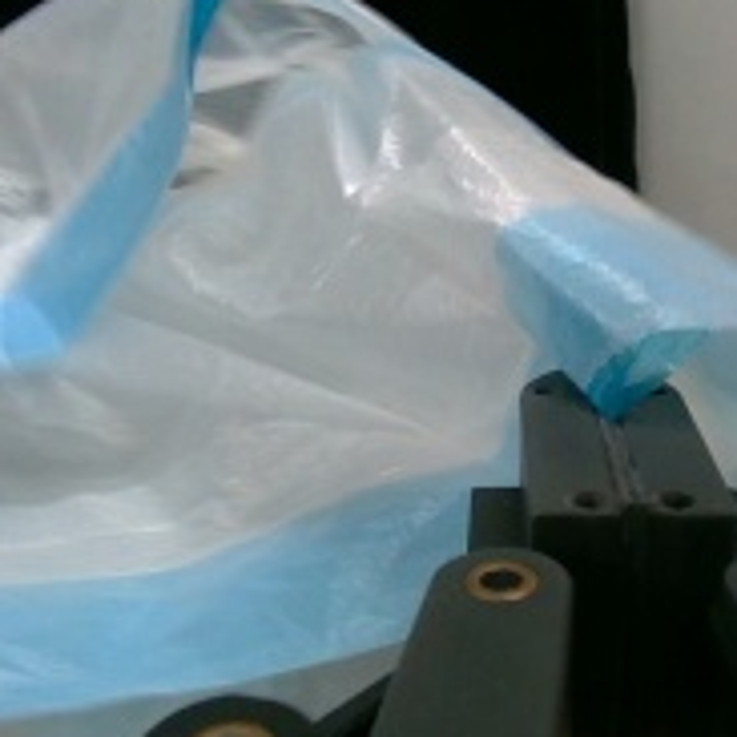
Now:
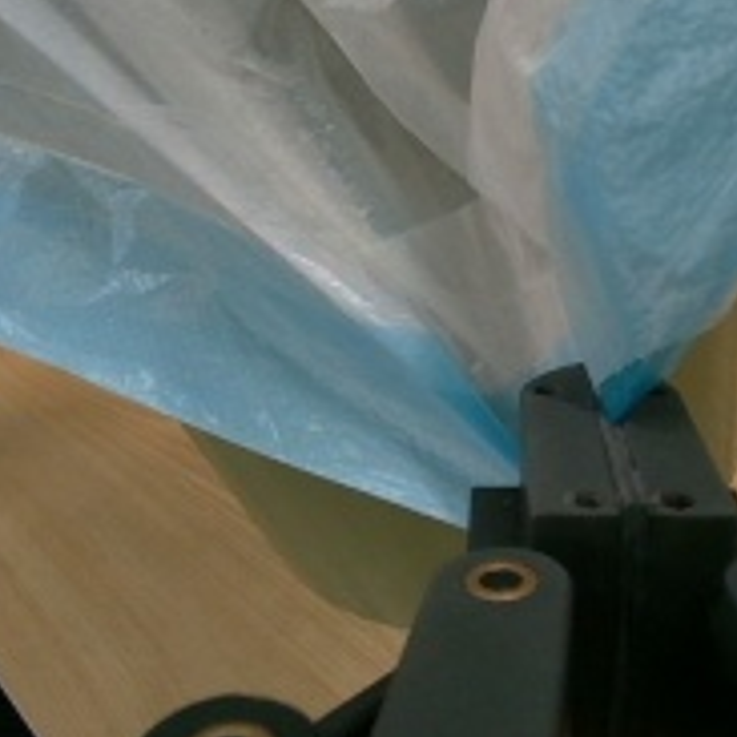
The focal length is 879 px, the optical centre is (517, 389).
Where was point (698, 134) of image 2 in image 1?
out of view
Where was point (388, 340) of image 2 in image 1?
out of view
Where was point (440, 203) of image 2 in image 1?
out of view
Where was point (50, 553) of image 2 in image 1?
out of view
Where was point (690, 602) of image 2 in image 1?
on the gripper
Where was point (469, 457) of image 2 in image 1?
out of view
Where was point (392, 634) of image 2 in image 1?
out of view
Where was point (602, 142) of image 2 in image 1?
out of view
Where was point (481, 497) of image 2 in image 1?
on the gripper
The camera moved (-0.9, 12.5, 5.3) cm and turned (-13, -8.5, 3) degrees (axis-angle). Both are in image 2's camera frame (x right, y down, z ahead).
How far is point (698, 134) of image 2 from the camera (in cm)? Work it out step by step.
Match in image 1: out of view, so can't triangulate
Depth by eye: about 10.7 cm
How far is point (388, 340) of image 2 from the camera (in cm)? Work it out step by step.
Match in image 1: out of view, so can't triangulate
Depth by eye: about 14.2 cm
